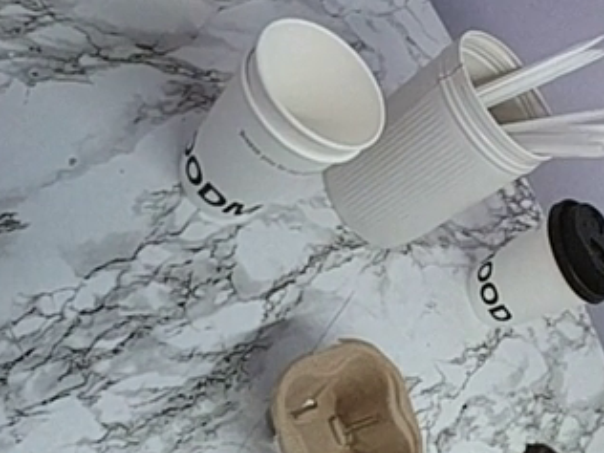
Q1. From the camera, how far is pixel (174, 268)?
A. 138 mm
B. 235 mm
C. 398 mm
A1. C. 398 mm

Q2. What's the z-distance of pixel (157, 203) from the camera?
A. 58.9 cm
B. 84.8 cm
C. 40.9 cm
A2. C. 40.9 cm

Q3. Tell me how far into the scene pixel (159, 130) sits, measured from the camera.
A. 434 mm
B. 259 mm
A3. A. 434 mm

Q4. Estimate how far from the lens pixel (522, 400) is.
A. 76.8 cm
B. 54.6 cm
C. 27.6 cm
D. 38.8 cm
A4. B. 54.6 cm

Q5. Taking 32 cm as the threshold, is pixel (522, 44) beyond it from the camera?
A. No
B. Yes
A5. B. Yes

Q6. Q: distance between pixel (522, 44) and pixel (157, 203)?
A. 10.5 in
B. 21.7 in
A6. B. 21.7 in

